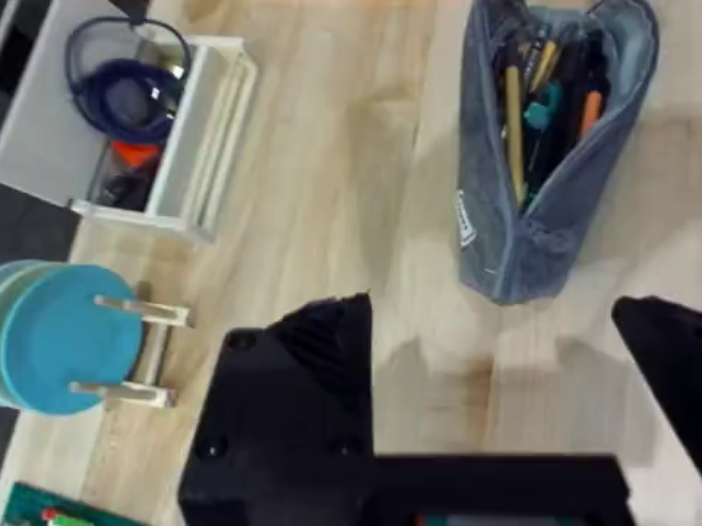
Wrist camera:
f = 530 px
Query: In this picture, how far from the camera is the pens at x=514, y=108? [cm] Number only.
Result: 39.2
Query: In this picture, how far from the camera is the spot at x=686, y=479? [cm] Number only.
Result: 33.6
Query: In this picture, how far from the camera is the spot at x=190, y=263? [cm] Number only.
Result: 48.3
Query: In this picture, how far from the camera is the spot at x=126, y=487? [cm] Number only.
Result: 44.3
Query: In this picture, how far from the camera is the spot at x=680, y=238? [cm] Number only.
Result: 37.7
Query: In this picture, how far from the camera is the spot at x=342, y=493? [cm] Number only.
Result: 10.7
